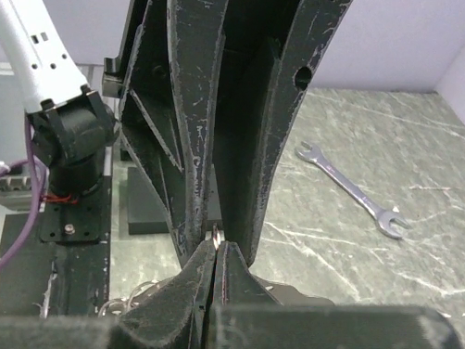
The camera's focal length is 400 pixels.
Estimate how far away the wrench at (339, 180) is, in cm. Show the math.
Physical size: about 18.8 cm
Opposite edges: (302, 149), (391, 224)
Size in the image = sqrt((391 - 302)^2 + (224 - 149)^2) = 116 px
Distance from the camera = focal length * physical size / size in the image = 400 * 18.8 / 116 = 64.8 cm
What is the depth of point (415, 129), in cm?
79.2
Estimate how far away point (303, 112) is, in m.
0.763
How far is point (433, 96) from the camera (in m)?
0.889
